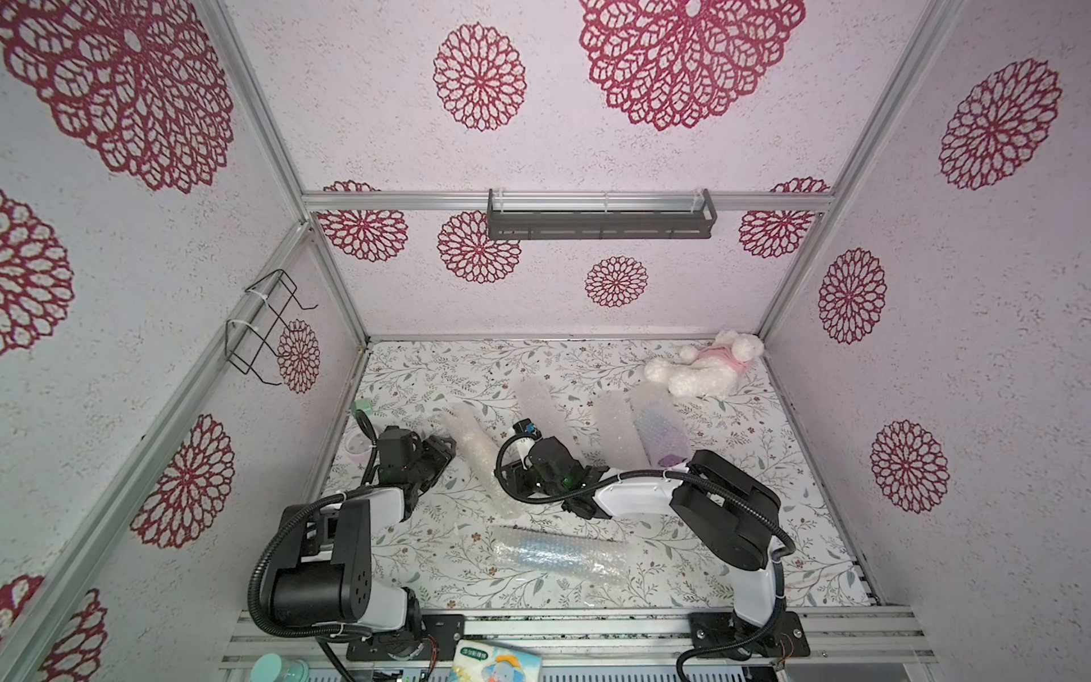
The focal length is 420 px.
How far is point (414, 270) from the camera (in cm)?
110.1
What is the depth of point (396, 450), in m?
0.733
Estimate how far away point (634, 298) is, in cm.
119.5
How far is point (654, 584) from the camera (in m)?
0.817
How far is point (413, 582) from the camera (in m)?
0.822
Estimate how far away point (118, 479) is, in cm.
55.1
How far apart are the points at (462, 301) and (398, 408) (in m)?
0.343
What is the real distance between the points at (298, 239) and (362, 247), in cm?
15.9
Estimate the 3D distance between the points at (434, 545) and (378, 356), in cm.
57.7
